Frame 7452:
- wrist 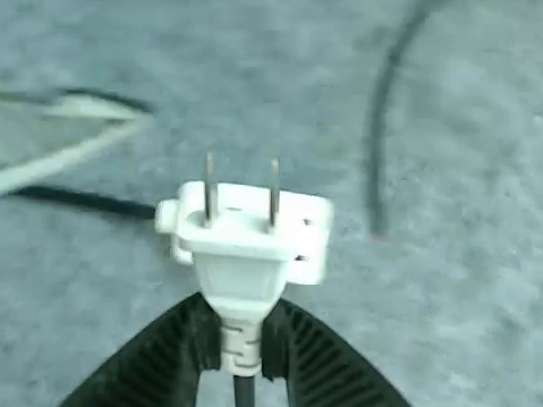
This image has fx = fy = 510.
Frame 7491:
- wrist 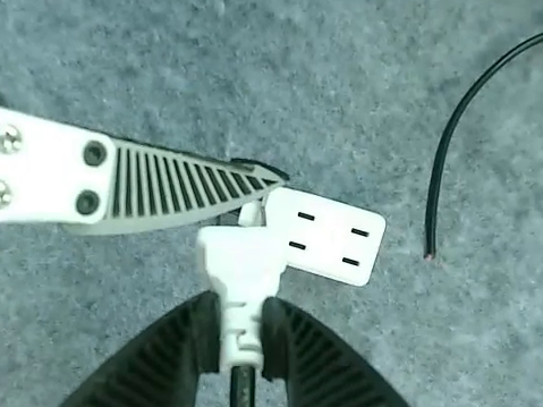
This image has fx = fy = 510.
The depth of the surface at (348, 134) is twenty-one centimetres.
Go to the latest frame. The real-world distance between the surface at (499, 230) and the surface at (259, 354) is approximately fourteen centimetres.
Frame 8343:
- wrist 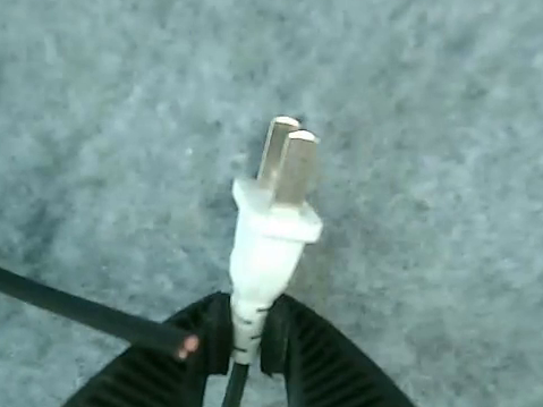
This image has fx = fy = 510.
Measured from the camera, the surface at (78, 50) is eleven centimetres away.
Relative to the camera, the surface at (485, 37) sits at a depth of ten centimetres.
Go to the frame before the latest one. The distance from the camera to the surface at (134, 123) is twenty-one centimetres.
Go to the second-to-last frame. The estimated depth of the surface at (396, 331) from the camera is twenty-two centimetres.
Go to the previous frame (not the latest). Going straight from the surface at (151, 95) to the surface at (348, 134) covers eight centimetres.
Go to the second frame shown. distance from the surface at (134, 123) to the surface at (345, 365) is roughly fifteen centimetres
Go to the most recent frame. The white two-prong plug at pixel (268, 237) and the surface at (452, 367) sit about seven centimetres from each other.
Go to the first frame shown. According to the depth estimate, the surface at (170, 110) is eighteen centimetres from the camera.
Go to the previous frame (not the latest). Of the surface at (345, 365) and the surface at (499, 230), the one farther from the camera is the surface at (499, 230).
